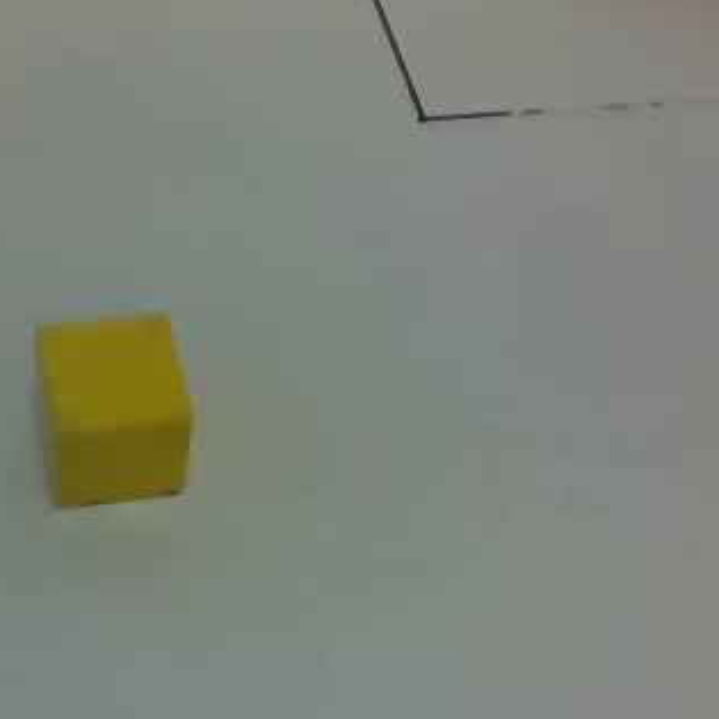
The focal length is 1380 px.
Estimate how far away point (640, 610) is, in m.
0.40
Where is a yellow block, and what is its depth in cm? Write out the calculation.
Position in the image: (115, 405)
Endpoints: (108, 320), (125, 502)
Apparent size = sqrt((125 - 108)**2 + (502 - 320)**2) = 183 px
Actual size ~ 5.4 cm
Distance from the camera = focal length * actual size / apparent size = 1380 * 5.4 / 183 = 40.7 cm
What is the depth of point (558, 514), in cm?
42.1
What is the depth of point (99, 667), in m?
0.39
